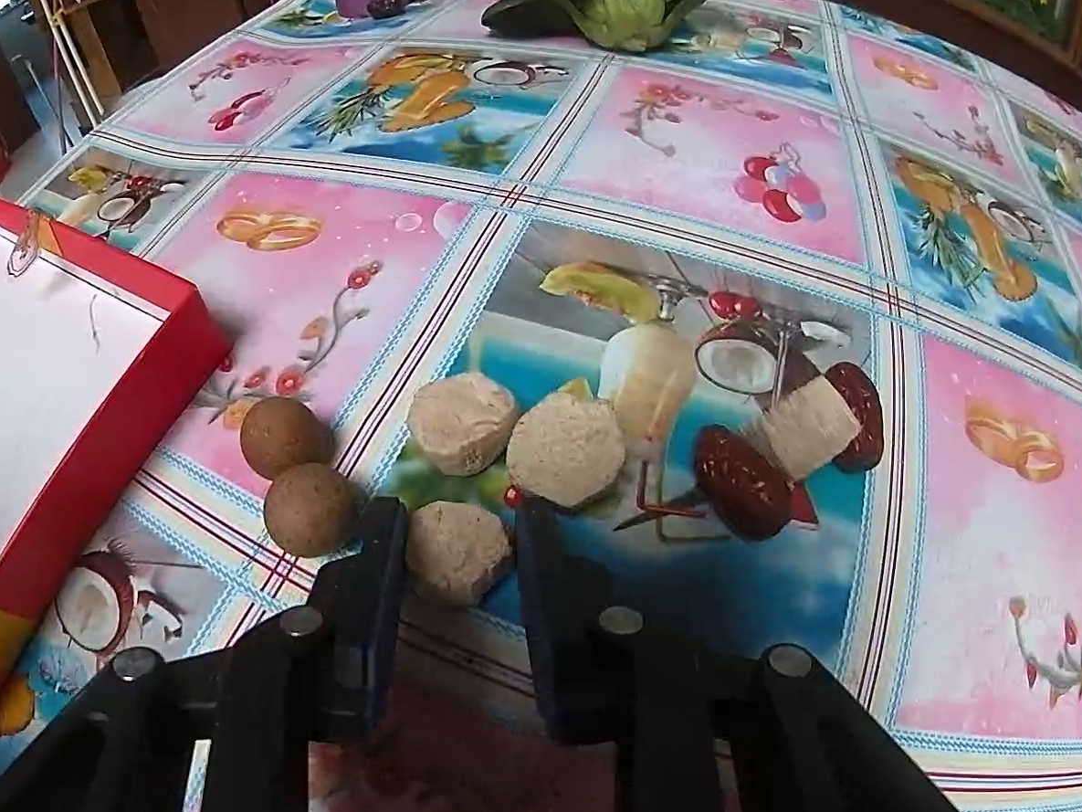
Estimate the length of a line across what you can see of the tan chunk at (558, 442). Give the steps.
Physical span ≈ 2.6 cm
Opposite edges: (517, 425), (620, 469)
Apparent span = sqrt((620 - 517)^2 + (469 - 425)^2) = 112 px
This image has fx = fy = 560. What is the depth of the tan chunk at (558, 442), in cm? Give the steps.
Depth = focal length * physical span / apparent span = 560 * 2.6 / 112 = 13.0 cm
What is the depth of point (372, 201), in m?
0.211
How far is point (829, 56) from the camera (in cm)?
27.3
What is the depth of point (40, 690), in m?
0.106
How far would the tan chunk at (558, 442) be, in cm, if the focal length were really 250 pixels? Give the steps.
Depth = focal length * physical span / apparent span = 250 * 2.6 / 112 = 5.8 cm
